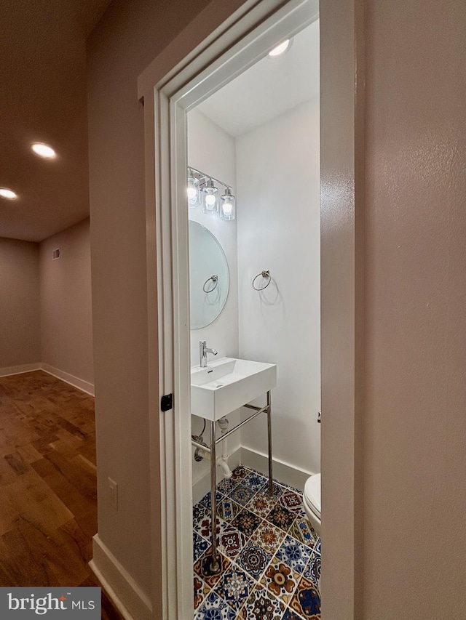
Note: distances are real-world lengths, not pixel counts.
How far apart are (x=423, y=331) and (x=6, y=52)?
2022 millimetres

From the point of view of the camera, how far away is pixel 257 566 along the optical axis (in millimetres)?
1246

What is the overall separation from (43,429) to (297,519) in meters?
2.73

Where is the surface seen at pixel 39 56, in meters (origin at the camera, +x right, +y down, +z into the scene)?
(-0.94, -1.23, 1.19)

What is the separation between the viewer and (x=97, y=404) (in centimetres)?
120

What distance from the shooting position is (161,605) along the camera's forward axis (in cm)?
88

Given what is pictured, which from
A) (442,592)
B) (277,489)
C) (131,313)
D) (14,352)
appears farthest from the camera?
(14,352)

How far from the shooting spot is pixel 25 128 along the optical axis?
1742mm

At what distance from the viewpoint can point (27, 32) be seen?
107 centimetres

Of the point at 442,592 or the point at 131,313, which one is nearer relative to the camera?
the point at 442,592

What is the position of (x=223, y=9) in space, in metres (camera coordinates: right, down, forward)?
(-0.03, -0.80, 0.65)

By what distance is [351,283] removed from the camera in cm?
47

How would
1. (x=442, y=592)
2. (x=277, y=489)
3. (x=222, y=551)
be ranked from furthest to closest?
(x=277, y=489), (x=222, y=551), (x=442, y=592)

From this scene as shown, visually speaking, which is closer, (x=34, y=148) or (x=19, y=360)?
(x=34, y=148)

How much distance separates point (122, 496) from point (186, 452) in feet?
1.32

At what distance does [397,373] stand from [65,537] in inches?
78.9

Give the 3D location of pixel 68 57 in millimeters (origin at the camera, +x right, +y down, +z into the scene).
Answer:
(-816, -1253, 1216)

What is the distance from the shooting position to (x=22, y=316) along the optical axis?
15.5 feet

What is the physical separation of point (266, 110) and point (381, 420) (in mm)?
2122

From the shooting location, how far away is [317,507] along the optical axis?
3.54 feet

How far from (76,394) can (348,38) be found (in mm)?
4559

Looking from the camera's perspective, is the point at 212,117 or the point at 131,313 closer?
the point at 131,313

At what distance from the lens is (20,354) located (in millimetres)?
4703
